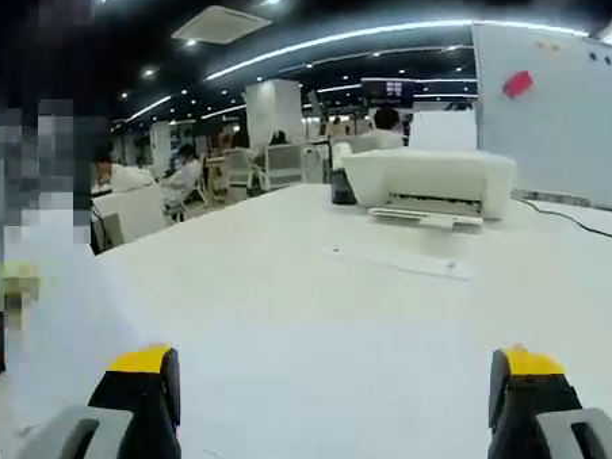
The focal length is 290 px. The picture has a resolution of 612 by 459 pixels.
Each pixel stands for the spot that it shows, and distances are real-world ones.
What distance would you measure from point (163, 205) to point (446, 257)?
205.7 centimetres

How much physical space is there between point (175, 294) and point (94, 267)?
0.298 metres

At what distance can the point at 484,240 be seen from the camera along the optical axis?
1.532ft

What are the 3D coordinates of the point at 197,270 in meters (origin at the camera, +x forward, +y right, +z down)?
(0.466, -0.190, 0.070)

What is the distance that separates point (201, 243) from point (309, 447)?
0.513 metres

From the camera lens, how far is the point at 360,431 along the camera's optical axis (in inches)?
6.59

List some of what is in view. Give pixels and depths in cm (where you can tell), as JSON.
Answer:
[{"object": "whiteboard", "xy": [570, 114]}, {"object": "white printer", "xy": [428, 182], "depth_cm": 62.4}, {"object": "counter", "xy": [605, 303]}]

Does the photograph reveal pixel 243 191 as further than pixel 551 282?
Yes

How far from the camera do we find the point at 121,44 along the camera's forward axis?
8.176ft

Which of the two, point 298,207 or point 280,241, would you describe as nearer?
point 280,241

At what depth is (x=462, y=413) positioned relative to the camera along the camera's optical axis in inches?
6.31

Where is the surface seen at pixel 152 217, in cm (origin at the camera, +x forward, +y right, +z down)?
(192.2, -115.7, -8.7)

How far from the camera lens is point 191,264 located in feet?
1.611

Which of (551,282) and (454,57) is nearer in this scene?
(551,282)

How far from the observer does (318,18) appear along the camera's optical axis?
288.6 cm

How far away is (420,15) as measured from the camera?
8.687 feet

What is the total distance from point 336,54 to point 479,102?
15.084 ft

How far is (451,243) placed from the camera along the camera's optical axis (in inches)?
18.67
